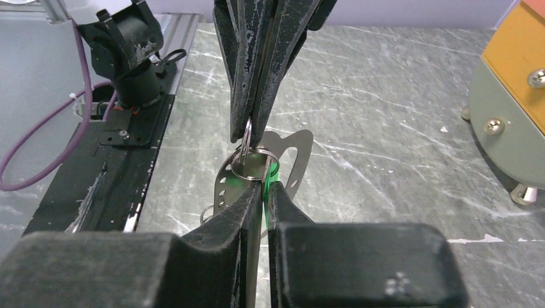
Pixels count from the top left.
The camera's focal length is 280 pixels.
Does pixel (423, 90) or pixel (478, 269) sit farther from the camera?
A. pixel (478, 269) B. pixel (423, 90)
Answer: B
Judging by depth only, is pixel (249, 193) nearer to the viewer than pixel (210, 42)?
A. Yes B. No
Answer: A
What distance separates pixel (432, 23) from the camera?
A. 25.9 inches B. 49.4 inches
Answer: A
Measure the straight-line distance from pixel (171, 162) to pixel (322, 56).
A. 30.3 inches B. 14.0 inches
Answer: B
which one is more distant pixel (171, 162) or pixel (322, 56)
A. pixel (322, 56) B. pixel (171, 162)
Answer: A
What's the spatial distance between pixel (423, 90) and pixel (478, 269)?
A. 12.2 inches B. 6.7 inches C. 40.9 inches D. 22.4 inches
Answer: A
